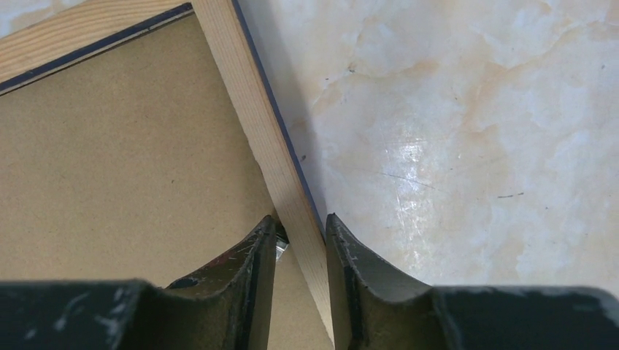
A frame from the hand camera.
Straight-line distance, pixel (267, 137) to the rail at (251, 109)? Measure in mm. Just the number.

13

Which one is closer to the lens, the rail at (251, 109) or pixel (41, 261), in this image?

rail at (251, 109)

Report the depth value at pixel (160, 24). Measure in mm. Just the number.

130

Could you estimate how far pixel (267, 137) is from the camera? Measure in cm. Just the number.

13.6

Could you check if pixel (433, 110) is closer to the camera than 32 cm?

Yes.

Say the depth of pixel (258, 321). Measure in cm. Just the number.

8.2

